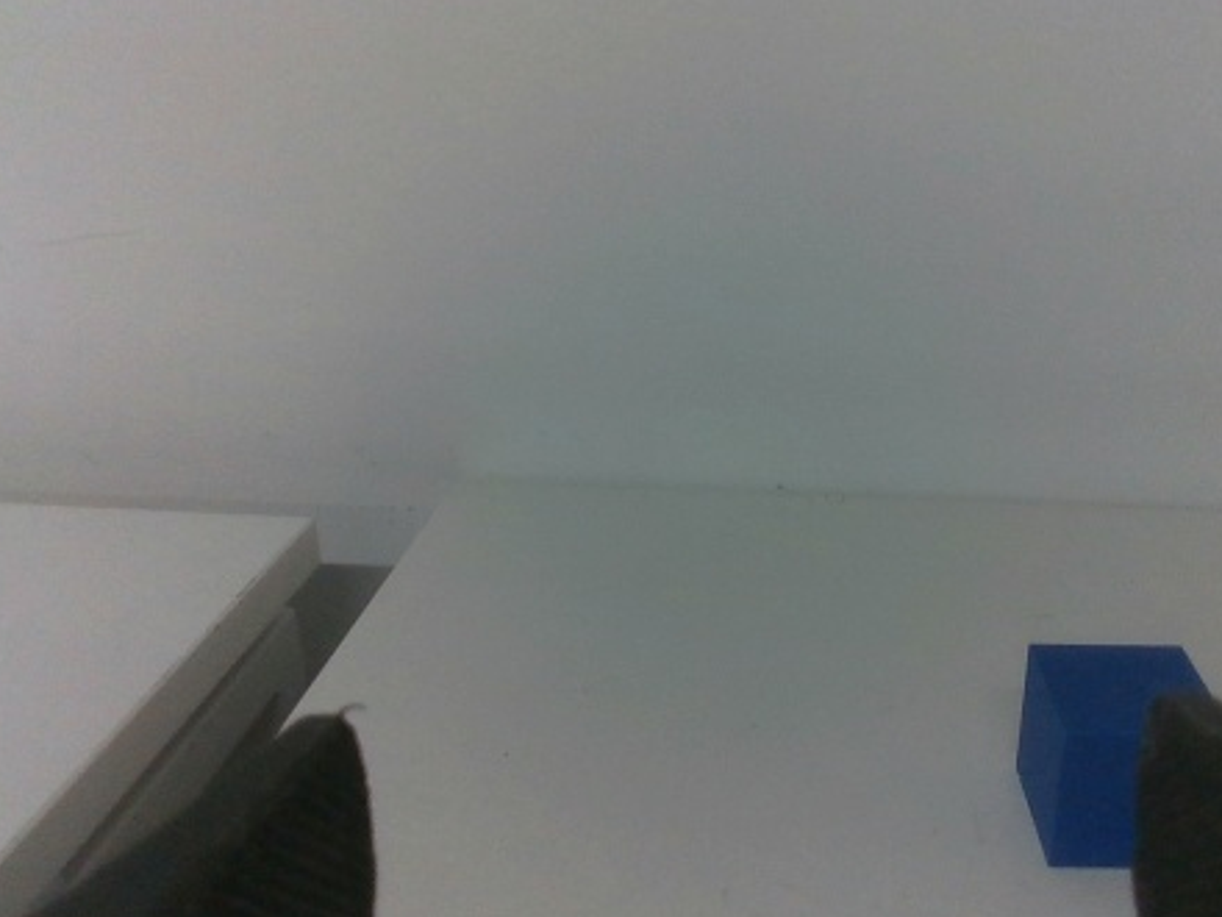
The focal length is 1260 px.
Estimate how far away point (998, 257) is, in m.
0.59
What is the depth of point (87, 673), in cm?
48.9
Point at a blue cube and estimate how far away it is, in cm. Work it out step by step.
Position in the image: (1095, 684)
Edge pixels: (1110, 646), (1110, 865)
Apparent size = 865 - 646 = 219 px
Actual size ≈ 7.0 cm
Depth = focal length · actual size / apparent size = 1260 · 7.0 / 219 = 40.3 cm
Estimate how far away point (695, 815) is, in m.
0.42
